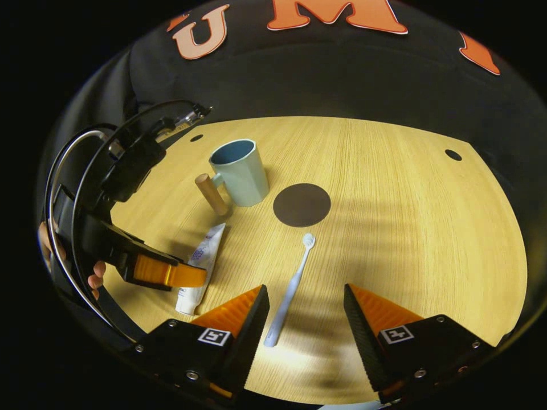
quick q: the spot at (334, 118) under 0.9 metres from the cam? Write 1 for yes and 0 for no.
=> 1
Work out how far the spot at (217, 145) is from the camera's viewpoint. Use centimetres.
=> 49.8 centimetres
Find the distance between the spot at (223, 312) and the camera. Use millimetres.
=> 98 millimetres
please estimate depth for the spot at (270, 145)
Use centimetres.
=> 42.1 centimetres
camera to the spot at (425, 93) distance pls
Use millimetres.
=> 256 millimetres
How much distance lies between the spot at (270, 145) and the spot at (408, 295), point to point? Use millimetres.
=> 429 millimetres
